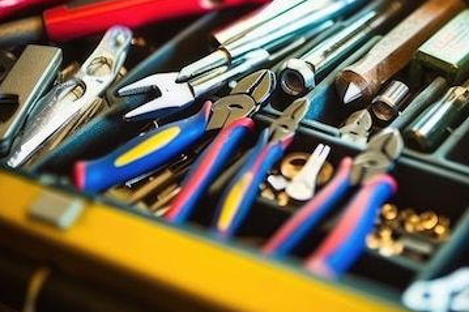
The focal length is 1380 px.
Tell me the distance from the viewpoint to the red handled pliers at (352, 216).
I'd estimate 82.4 centimetres.
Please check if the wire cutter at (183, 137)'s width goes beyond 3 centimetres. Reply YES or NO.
YES
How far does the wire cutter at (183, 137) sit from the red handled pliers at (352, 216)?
I get 14.4 centimetres.
